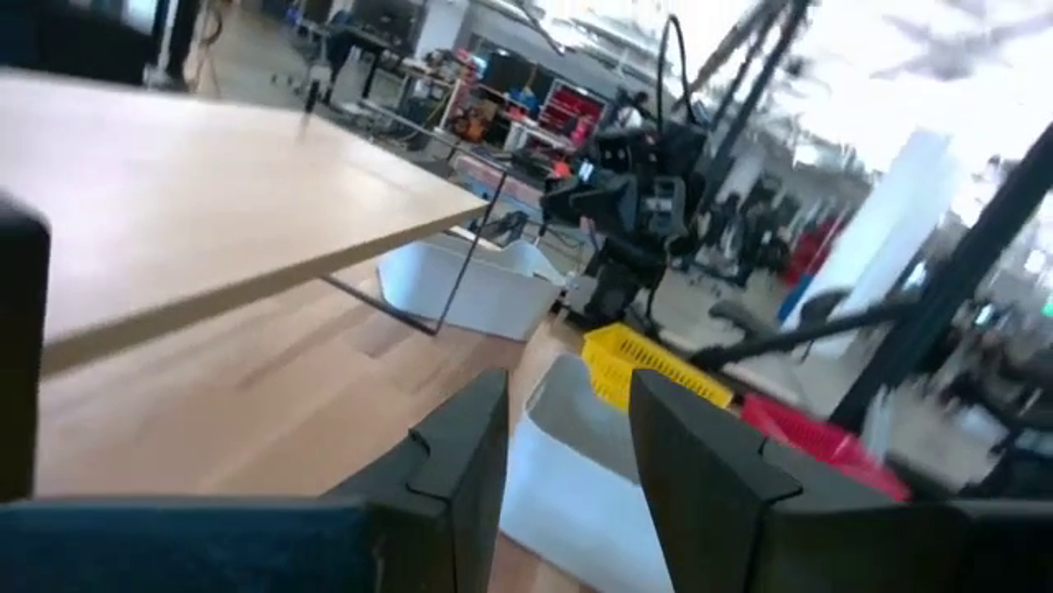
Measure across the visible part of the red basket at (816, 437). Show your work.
True span ~ 19.3 cm
Opposite edges: (745, 402), (901, 481)
Span in the image = sqrt((901 - 745)**2 + (481 - 402)**2) = 175 px
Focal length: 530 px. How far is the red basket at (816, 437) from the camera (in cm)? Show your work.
Depth = focal length * true span / span in the image = 530 * 19.3 / 175 = 58.5 cm
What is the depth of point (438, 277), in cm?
55.1
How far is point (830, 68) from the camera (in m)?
3.78
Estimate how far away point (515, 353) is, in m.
0.59
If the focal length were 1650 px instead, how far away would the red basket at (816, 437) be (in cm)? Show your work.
Depth = focal length * true span / span in the image = 1650 * 19.3 / 175 = 182.0 cm
